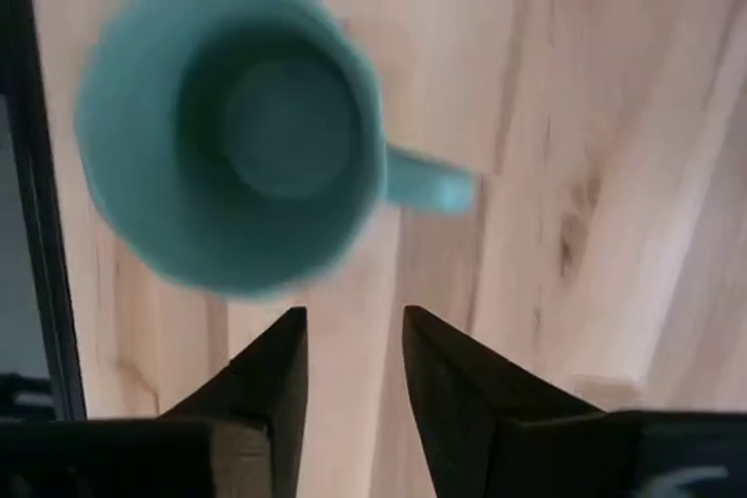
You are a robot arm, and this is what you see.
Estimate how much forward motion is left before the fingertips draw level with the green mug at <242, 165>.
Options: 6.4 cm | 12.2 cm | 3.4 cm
12.2 cm

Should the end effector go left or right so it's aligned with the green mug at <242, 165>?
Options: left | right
left

